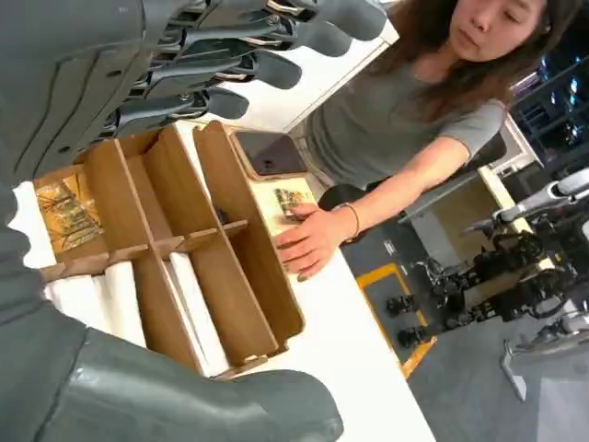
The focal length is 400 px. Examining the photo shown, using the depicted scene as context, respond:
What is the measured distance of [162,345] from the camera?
0.261 metres

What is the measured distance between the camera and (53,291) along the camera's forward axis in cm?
24.7

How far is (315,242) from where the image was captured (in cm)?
51.5

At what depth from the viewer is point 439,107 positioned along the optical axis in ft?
2.193

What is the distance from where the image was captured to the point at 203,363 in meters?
0.272

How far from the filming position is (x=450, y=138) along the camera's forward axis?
646 mm

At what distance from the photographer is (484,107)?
650 mm

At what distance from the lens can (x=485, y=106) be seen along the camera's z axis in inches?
25.59
